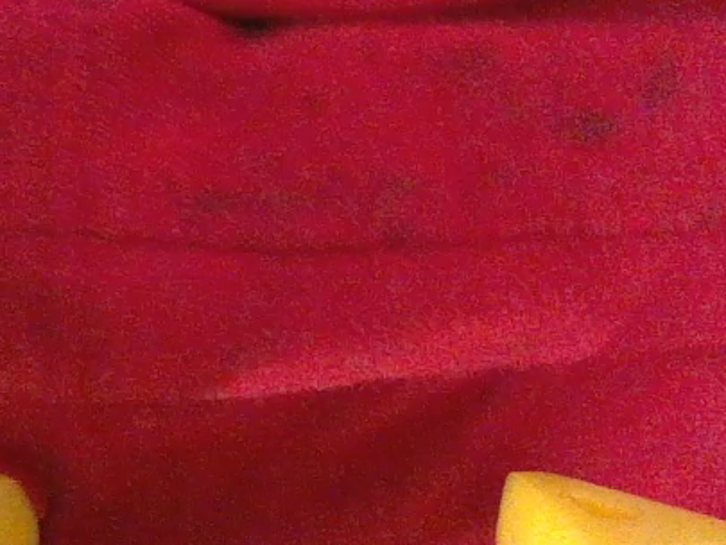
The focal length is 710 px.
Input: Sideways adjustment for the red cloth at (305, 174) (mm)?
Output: right 5 millimetres
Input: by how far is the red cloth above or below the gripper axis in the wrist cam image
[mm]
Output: up 41 millimetres
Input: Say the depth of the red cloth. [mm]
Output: roughly 88 millimetres
